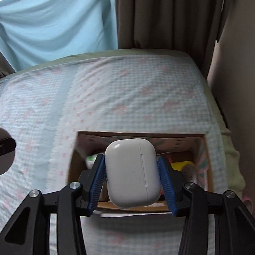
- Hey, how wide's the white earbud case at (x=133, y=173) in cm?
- Somewhere near 4.1 centimeters.
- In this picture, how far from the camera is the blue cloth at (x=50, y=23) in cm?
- Roughly 69.5 centimeters.
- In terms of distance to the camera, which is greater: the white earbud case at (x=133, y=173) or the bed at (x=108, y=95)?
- Farther: the bed
